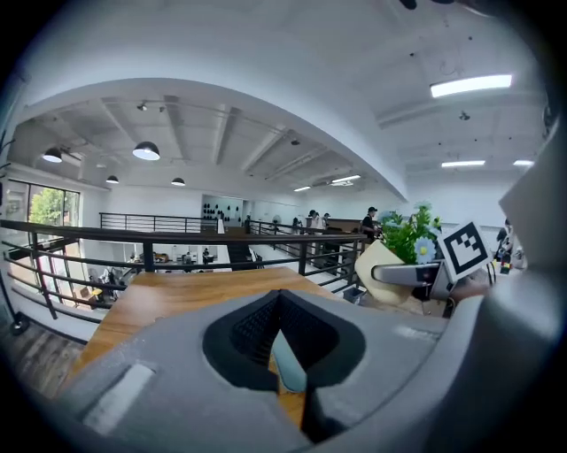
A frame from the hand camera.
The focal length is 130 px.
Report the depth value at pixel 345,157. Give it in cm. 182.0 cm
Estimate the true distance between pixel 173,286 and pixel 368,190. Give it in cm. 673.5 cm
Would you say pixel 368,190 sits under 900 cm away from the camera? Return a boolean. true
